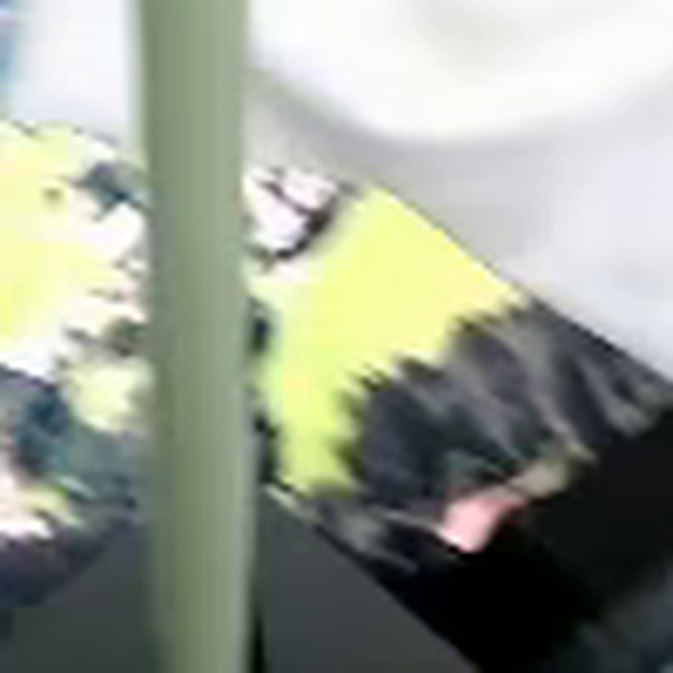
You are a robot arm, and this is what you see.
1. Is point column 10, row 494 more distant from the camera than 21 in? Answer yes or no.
no
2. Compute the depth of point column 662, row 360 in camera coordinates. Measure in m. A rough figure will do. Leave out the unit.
0.42
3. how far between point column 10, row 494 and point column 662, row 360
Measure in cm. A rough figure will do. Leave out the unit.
17
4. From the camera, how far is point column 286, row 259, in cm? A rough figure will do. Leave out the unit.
42
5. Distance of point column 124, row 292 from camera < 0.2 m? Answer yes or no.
no
